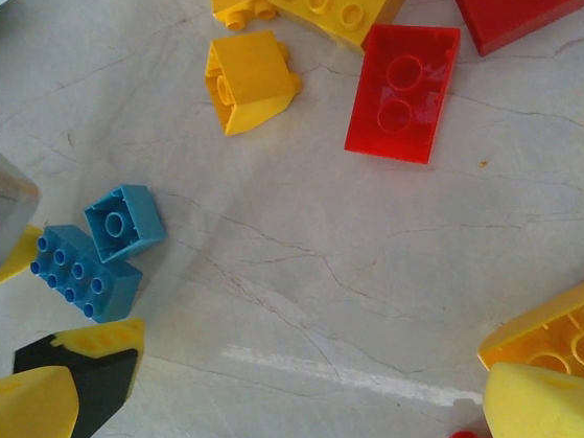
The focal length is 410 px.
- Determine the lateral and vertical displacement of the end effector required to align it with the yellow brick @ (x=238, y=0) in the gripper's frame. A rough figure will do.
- Translate 0.02 m to the left and 0.08 m up.
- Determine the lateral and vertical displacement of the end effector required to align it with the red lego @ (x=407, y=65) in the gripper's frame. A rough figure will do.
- Translate 0.05 m to the right and 0.06 m up.
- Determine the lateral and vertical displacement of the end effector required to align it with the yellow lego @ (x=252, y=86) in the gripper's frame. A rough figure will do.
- Translate 0.01 m to the left and 0.05 m up.
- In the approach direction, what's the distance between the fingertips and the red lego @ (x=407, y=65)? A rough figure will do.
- The red lego @ (x=407, y=65) is 0.10 m ahead.
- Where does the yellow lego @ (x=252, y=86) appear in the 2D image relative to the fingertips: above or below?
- In the 2D image, the yellow lego @ (x=252, y=86) is above the fingertips.
